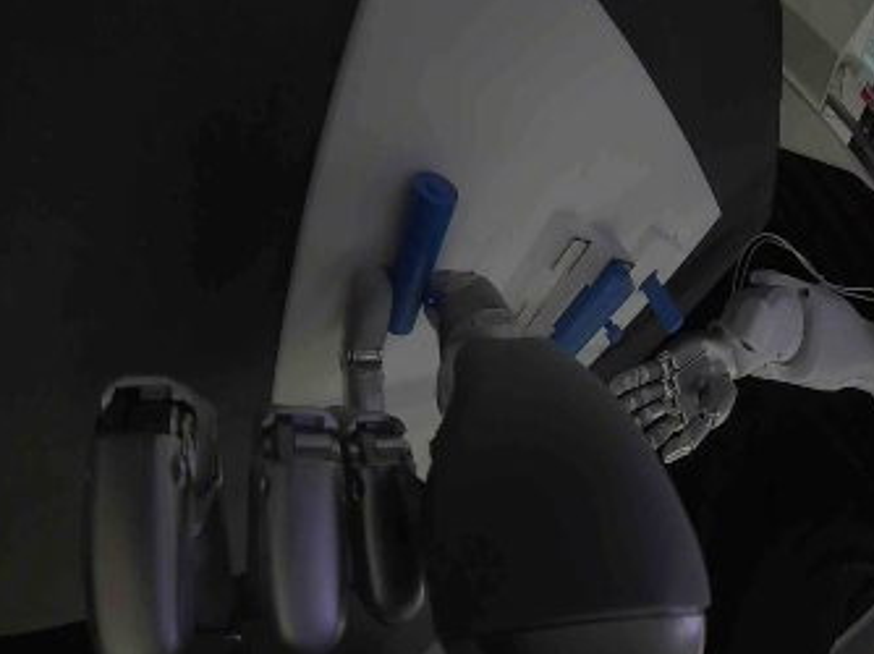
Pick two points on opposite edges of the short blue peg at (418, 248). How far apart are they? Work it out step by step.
True size ≈ 5.5 cm
Opposite edges: (398, 332), (438, 172)
Size in pixels = √((438 - 398)² + (332 - 172)²) = 165 px
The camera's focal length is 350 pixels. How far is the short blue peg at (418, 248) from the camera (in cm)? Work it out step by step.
Distance from the camera = focal length · true size / size in pixels = 350 · 5.5 / 165 = 11.7 cm
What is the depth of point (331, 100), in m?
0.078
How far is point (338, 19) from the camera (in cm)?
6.4
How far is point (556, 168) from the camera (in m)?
0.126
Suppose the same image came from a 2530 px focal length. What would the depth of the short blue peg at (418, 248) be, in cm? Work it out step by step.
Distance from the camera = focal length · true size / size in pixels = 2530 · 5.5 / 165 = 84.3 cm
